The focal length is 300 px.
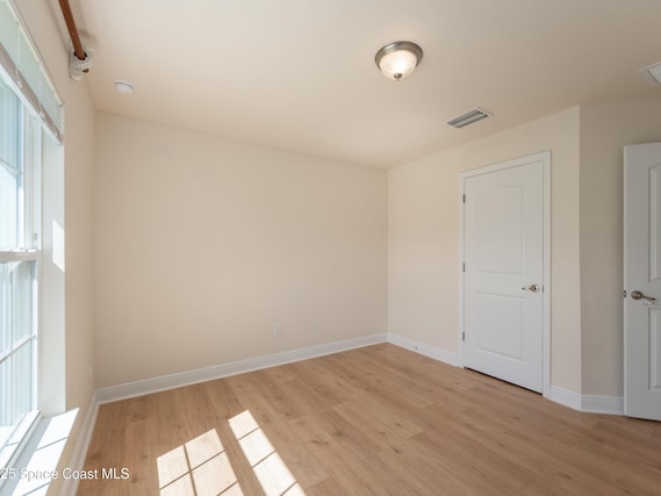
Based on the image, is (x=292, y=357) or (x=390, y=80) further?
(x=292, y=357)

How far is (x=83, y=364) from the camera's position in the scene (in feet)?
6.88

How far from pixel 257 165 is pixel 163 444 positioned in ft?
8.46

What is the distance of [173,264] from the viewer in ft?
9.61

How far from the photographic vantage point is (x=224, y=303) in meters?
3.16

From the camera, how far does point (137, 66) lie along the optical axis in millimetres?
2027

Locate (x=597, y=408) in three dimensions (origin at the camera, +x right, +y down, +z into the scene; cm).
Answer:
(213, 128, 230)

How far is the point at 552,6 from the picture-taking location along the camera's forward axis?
1414 mm

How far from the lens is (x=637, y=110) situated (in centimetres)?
226

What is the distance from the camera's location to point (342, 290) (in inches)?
157

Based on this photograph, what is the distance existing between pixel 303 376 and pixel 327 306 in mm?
972

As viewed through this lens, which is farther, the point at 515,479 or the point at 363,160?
the point at 363,160

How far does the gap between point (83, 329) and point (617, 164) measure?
4.12 metres

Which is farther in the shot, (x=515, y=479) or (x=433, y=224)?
(x=433, y=224)

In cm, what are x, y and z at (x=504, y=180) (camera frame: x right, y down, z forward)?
(174, -67, 292)

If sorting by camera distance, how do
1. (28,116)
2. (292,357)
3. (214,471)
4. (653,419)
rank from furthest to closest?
(292,357) → (653,419) → (214,471) → (28,116)

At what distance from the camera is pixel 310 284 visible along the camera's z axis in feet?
12.2

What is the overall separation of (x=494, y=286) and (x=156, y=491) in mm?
3078

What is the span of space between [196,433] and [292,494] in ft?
3.02

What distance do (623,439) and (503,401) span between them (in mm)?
758

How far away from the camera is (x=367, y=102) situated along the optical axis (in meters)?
2.42

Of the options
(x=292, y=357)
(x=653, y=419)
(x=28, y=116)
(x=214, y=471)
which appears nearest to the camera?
(x=28, y=116)

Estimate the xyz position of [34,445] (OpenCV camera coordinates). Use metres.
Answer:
(-1.29, 0.86, 1.39)
